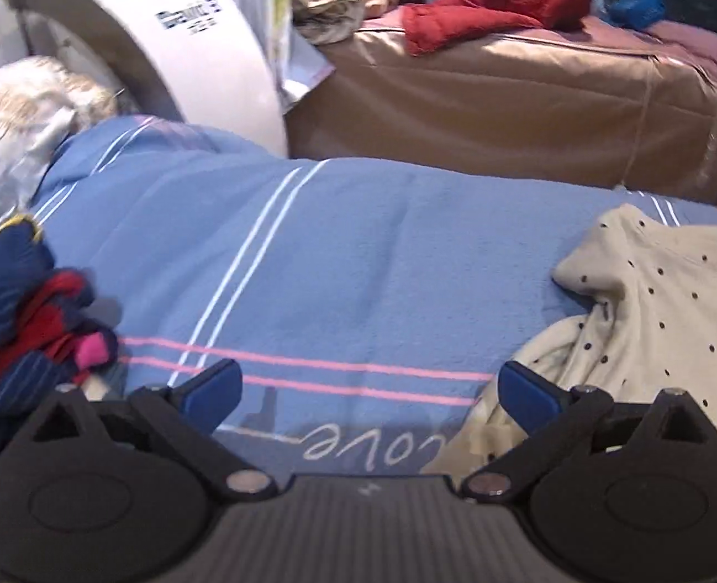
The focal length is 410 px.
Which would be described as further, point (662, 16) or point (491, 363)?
point (662, 16)

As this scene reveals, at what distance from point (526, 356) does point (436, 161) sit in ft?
2.751

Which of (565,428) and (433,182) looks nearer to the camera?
(565,428)

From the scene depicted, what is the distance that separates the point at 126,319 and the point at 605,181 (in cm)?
101.4

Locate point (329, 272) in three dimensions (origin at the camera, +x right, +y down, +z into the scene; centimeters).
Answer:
(-1.8, -1.2, 24.6)

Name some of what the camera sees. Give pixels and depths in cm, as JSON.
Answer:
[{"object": "blue striped bedspread", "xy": [363, 252], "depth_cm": 25.5}]

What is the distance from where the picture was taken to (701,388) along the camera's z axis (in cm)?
15.3

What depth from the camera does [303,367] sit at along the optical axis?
205mm

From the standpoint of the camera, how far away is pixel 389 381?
0.640 feet

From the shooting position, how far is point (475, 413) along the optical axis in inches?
6.82

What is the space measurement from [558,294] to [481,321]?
0.171ft

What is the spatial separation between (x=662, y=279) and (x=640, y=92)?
2.505 feet

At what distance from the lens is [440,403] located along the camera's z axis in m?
0.184

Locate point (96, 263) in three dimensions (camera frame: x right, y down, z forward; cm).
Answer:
(-20.9, -1.9, 27.7)

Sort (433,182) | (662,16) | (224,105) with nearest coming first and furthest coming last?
(433,182) < (224,105) < (662,16)

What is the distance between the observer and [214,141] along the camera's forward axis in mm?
441

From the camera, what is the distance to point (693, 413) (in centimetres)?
6.7

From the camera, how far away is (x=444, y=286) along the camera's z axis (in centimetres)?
23.0
